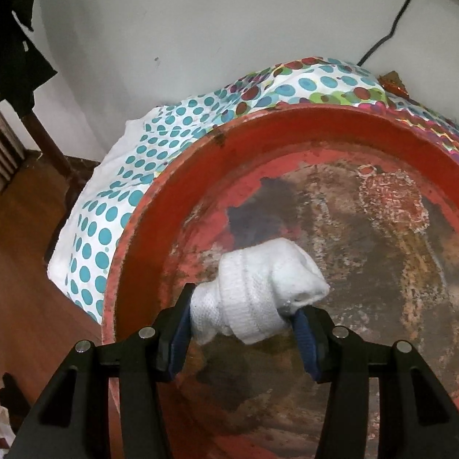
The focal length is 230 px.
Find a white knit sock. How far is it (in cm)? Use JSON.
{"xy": [263, 282], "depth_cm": 8.8}
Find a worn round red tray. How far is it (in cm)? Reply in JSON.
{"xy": [412, 249], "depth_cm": 14.1}
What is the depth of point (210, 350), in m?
0.12
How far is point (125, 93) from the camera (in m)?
0.52
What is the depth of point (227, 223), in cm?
15.9
